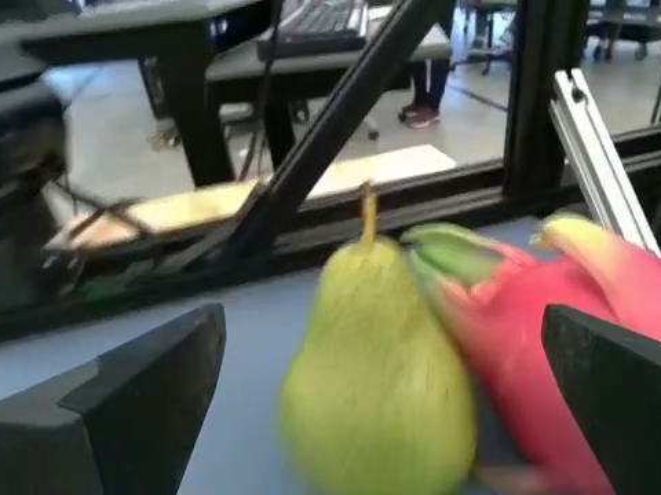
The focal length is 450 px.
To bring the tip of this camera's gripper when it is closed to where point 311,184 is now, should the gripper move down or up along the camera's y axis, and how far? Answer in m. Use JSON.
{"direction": "up", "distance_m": 0.061}

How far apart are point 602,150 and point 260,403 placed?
0.810 ft

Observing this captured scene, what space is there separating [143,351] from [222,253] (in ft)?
0.761

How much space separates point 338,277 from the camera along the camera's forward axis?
0.526 feet

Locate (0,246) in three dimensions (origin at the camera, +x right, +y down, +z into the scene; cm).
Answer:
(-19.4, 0.0, 26.3)

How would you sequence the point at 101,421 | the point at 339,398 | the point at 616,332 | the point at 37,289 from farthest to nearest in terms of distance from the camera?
the point at 37,289 → the point at 339,398 → the point at 616,332 → the point at 101,421

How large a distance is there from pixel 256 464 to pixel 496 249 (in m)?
0.143

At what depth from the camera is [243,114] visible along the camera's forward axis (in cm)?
69.3

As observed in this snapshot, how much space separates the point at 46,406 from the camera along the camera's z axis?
0.061 metres

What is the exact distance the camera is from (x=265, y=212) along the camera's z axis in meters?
0.296

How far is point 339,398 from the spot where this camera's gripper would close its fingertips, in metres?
0.052

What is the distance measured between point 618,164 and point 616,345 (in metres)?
0.231

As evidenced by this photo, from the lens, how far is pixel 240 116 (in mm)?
694

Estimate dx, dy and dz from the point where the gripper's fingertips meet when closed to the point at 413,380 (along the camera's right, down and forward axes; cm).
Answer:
(1.5, 2.4, 3.8)

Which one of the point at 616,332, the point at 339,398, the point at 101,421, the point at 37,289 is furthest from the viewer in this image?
the point at 37,289

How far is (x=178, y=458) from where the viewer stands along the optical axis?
8.6 centimetres

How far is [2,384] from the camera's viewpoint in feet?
0.829

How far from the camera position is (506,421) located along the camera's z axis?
6.45 inches

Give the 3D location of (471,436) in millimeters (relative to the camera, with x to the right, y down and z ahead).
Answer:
(50, 67, 155)

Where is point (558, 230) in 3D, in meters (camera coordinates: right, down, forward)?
(0.088, -0.007, 0.170)

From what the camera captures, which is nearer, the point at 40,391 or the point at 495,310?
the point at 40,391

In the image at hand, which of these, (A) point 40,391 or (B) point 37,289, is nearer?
(A) point 40,391

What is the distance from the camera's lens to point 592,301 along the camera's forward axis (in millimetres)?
151

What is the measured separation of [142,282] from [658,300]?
0.916ft

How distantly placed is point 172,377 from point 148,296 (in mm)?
235

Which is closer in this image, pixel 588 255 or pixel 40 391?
pixel 40 391

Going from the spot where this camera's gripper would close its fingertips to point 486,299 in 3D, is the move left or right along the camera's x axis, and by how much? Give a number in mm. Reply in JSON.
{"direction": "right", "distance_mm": 49}
